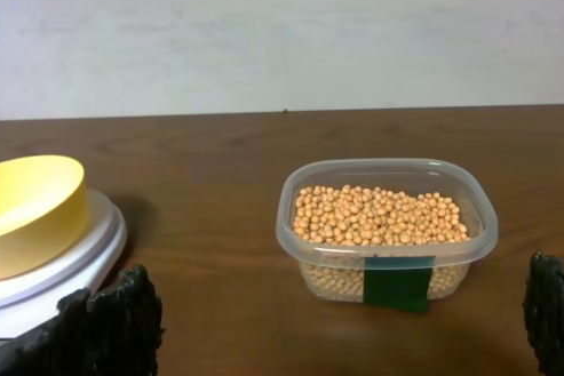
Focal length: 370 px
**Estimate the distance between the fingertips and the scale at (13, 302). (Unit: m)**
0.299

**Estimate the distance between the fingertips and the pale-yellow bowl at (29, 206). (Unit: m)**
0.359

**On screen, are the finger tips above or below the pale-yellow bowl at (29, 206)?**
below

